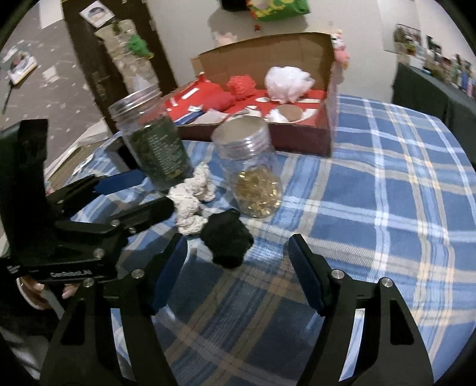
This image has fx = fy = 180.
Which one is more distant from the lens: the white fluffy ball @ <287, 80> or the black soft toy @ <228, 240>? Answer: white fluffy ball
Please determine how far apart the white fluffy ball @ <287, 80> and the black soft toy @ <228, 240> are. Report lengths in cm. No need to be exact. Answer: 31
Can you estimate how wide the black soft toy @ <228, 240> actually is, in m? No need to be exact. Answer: 0.03
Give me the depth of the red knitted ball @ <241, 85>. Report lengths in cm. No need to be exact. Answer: 35
